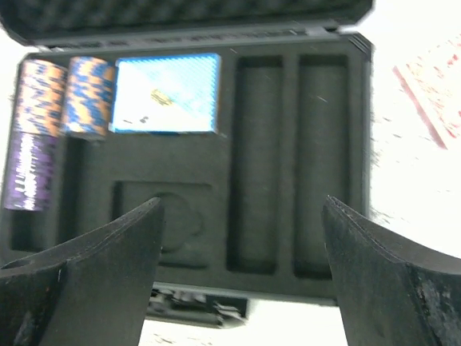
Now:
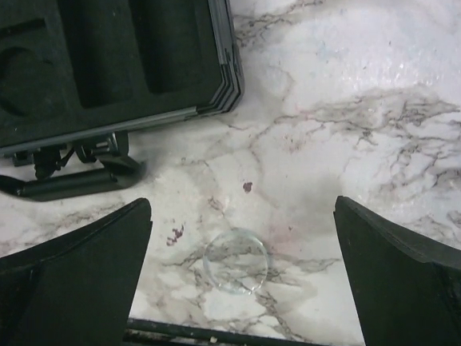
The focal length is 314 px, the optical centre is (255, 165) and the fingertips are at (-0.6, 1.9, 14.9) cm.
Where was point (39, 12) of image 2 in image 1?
[210, 180]
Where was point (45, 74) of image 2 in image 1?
[192, 223]
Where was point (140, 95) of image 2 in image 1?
[283, 274]
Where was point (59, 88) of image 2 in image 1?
[204, 241]
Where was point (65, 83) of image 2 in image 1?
[214, 241]
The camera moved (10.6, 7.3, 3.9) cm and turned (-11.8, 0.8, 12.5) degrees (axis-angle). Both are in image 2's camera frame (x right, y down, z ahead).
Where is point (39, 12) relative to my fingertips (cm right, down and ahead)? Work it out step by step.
In image 1: (210, 180)
Lens distortion: small
With the camera's turn undone = (210, 180) rotated by (11.8, -0.8, -12.5) degrees = (202, 125)
Parallax in x = 202 - 39 = 163 px
Pixels from centre = 202 - 255 = -53 px
Depth = (focal length * move right - pixels from centre * move ahead) / parallax = (314 * 10.6 - (-53) * 3.9) / 163 = (3328.4 - (-206.7)) / 163 = 3535.1 / 163 = 21.7 cm
Right of the camera: about -15.1 cm
Down from the camera: about -10.7 cm
From the fingertips = (right, down, depth) - fingertips = (-15.1, -10.7, 21.7) - (-0.6, 1.9, 14.9) = (-14.5, -12.6, 6.8) cm
Would closing now pinch that exact spot? no
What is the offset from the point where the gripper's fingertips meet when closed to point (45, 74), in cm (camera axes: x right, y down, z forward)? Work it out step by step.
In image 1: (192, 223)
Lens distortion: small
With the camera's turn undone = (192, 223) rotated by (11.8, -0.8, -12.5) degrees = (196, 171)
Parallax in x = 196 - 45 = 151 px
Pixels from centre = 196 - 255 = -59 px
Depth = (focal length * move right - pixels from centre * move ahead) / parallax = (314 * 10.6 - (-59) * 3.9) / 151 = (3328.4 - (-230.1)) / 151 = 3558.5 / 151 = 23.6 cm
Right of the camera: about -16.0 cm
Down from the camera: about -6.9 cm
From the fingertips = (right, down, depth) - fingertips = (-16.0, -6.9, 23.6) - (-0.6, 1.9, 14.9) = (-15.4, -8.8, 8.7) cm
Would closing now pinch that exact spot? no
